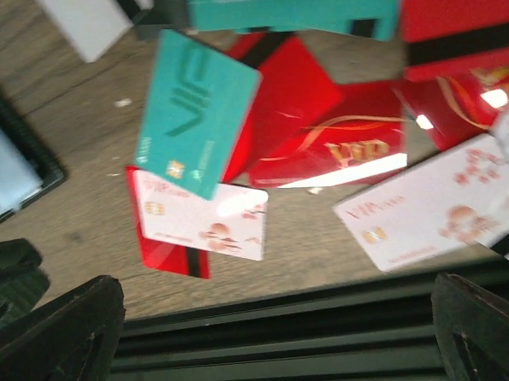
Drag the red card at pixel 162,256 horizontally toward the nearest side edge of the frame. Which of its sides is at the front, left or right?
Left.
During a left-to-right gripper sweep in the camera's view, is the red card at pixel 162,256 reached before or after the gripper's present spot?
Before.
